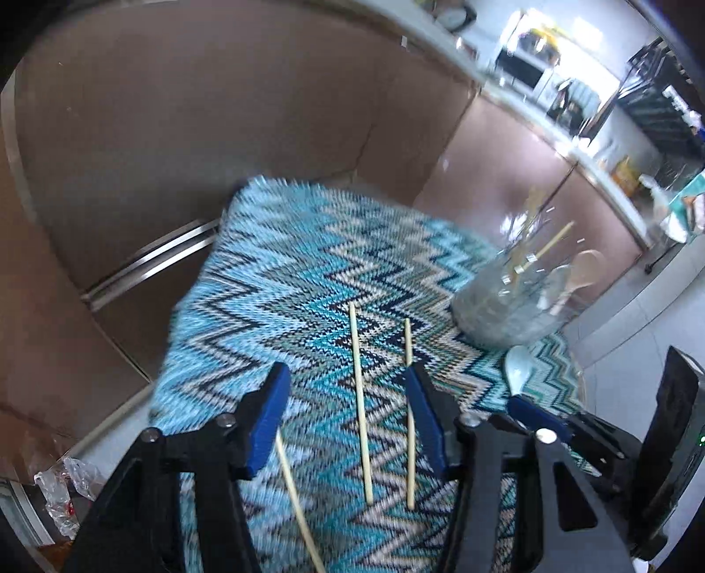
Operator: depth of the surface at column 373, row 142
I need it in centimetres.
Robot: Roughly 53.2 centimetres from the viewpoint.
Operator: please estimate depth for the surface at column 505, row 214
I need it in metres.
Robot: That's 0.916 metres.
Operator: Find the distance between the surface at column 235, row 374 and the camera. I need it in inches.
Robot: Approximately 8.1 inches.
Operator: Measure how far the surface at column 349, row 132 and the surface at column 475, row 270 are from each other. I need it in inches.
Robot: I'd say 13.2 inches.
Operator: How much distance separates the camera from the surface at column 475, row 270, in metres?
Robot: Looks like 0.405 metres.
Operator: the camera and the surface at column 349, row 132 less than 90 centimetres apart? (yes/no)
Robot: Yes.
